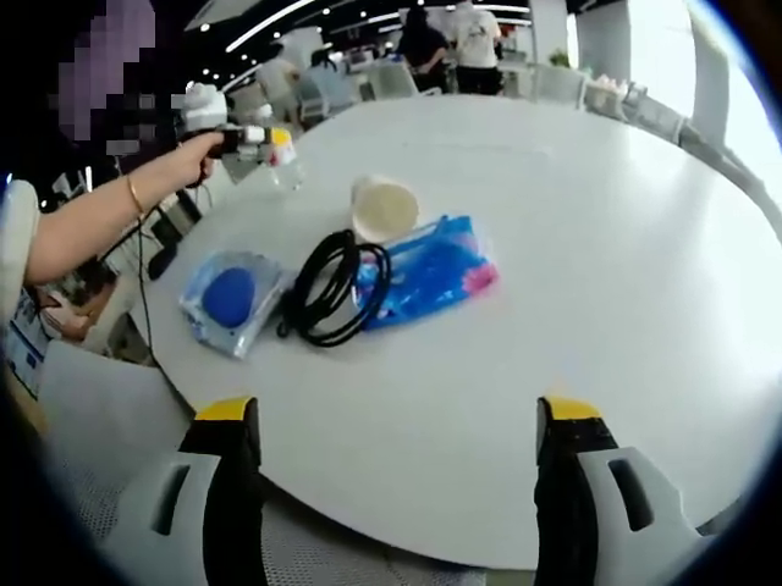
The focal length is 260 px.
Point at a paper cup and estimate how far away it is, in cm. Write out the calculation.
Position in the image: (384, 208)
Endpoints: (350, 209), (418, 209)
Span in pixels = 418 - 350 = 68 px
Real span: about 7.3 cm
Distance = focal length * real span / span in pixels = 260 * 7.3 / 68 = 27.9 cm
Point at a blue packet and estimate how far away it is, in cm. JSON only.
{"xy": [429, 271], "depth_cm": 22.3}
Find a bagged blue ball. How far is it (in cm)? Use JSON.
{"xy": [230, 299], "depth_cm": 26.1}
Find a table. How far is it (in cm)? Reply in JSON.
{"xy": [588, 244], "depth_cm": 23.0}
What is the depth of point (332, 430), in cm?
16.7
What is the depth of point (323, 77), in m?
1.983
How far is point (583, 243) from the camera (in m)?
0.233
